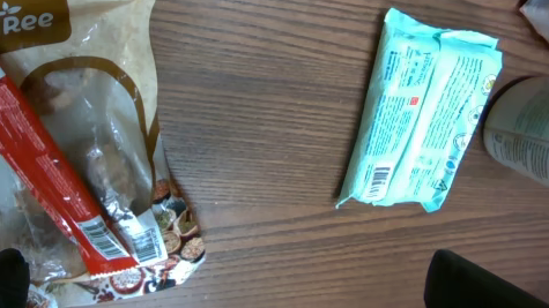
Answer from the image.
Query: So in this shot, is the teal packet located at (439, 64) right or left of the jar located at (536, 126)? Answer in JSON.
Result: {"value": "left"}
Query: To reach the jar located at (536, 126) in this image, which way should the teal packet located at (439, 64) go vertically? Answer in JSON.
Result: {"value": "down"}
